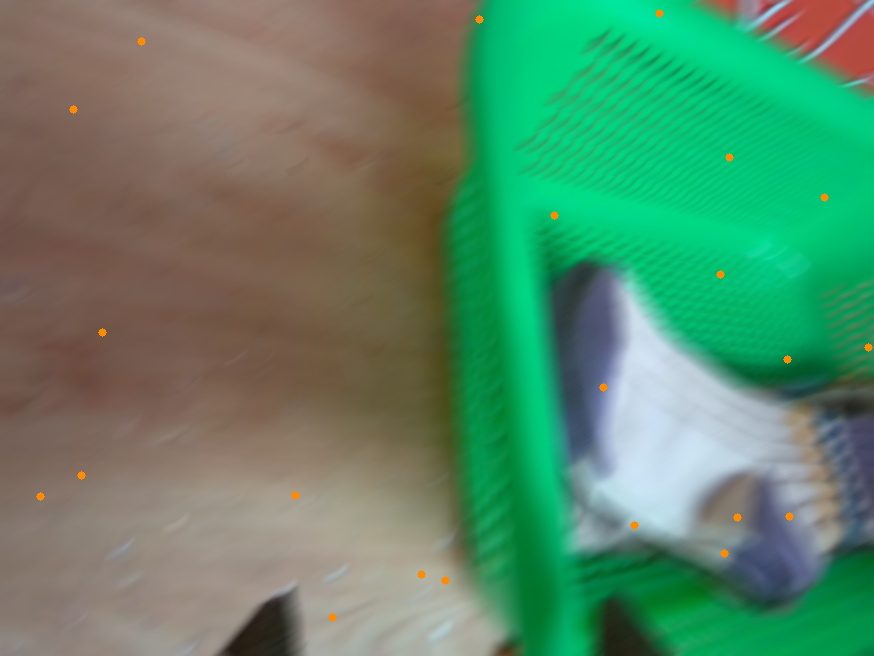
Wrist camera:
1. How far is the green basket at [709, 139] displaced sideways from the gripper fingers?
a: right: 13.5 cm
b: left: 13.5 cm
a
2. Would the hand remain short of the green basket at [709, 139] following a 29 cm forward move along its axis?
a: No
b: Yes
a
